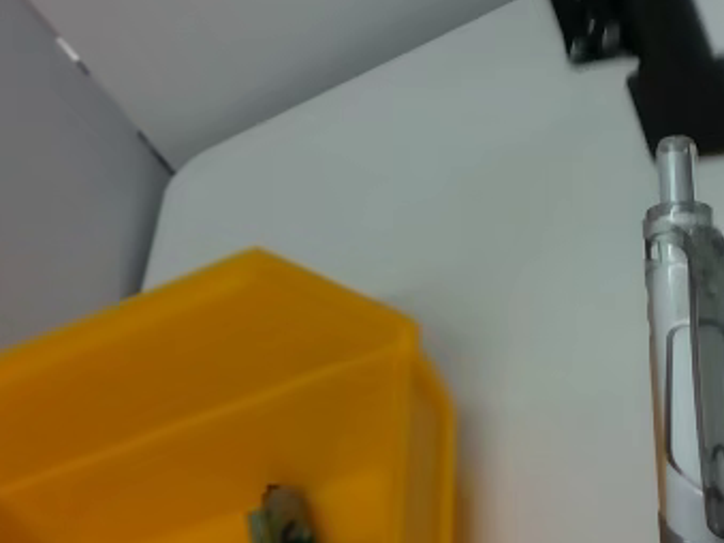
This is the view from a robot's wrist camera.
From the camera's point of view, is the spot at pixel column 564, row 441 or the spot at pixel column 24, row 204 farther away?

spot at pixel column 24, row 204

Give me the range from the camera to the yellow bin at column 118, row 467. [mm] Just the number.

561

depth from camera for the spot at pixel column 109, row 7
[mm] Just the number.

796

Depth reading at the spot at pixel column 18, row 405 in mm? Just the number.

541

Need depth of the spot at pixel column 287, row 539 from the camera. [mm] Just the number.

512

